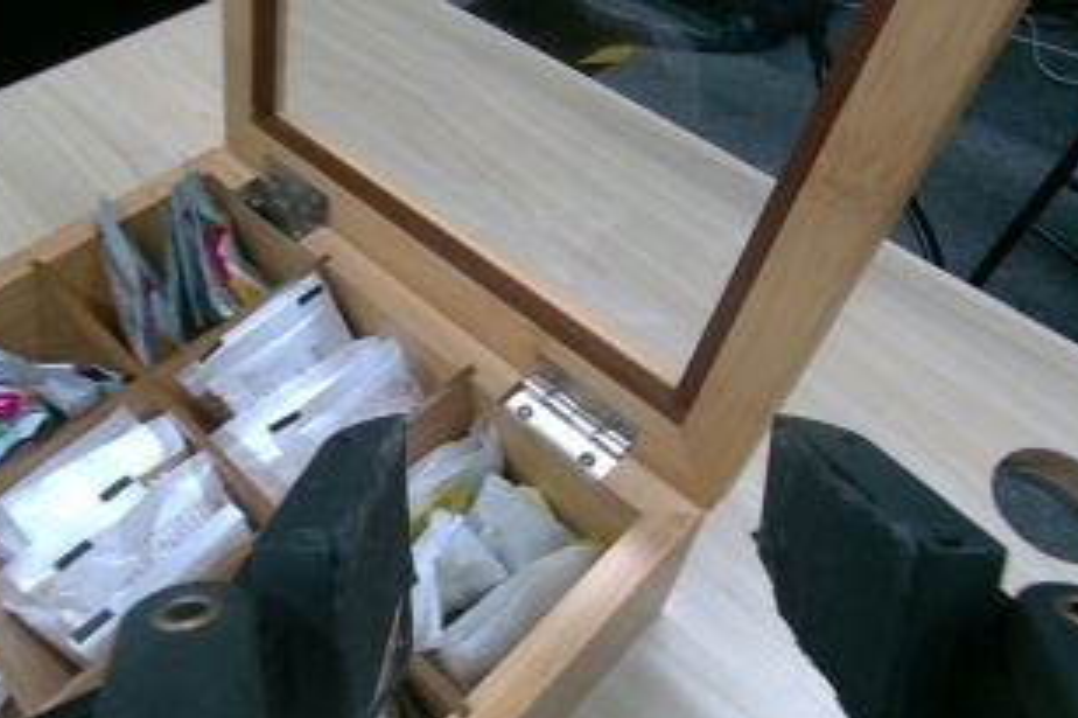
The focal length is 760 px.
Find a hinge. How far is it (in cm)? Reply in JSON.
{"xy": [565, 411], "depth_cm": 22.1}
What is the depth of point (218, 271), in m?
0.26
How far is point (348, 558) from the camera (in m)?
0.07
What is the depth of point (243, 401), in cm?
24.5
